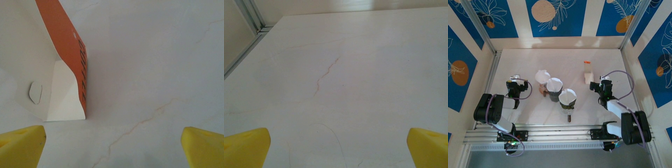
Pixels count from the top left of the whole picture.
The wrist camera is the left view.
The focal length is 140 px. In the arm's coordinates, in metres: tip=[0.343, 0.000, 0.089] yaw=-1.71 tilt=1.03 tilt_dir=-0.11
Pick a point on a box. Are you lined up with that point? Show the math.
Box: at (56, 66)
Where the gripper would land if lowered straight down: (115, 147)
Gap right in the picture ≈ -0.095 m
Gap up in the picture ≈ 0.118 m
Picture right, in the arm's axes = (cos(yaw), sin(yaw)) = (cos(-1.71), sin(-1.71)) = (-0.139, -0.990)
Picture up, in the arm's axes = (-sin(yaw), cos(yaw)) = (0.990, -0.139)
Move = gap right · picture right + gap up · picture up = -0.095 · (-0.139, -0.990) + 0.118 · (0.990, -0.139) = (0.130, 0.078) m
Target = tip + move = (0.343, 0.000) + (0.130, 0.078) = (0.473, 0.078) m
Distance to move = √(0.130² + 0.078²) = 0.152 m
Lined up (within 0.02 m)? 0.152 ≥ 0.02, so no
